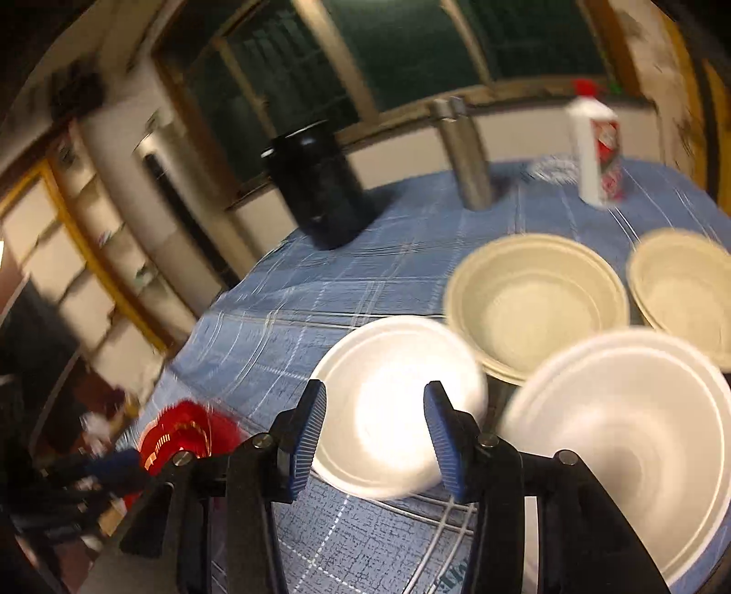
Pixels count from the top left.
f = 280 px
**Could you estimate how far the spot at pixel <542, 330> is from the camera?**
about 205 millimetres

**Do you see a white plate anywhere?**
yes

**Compute the depth of the spot at pixel <447, 230> in camera coordinates.**
about 392 millimetres

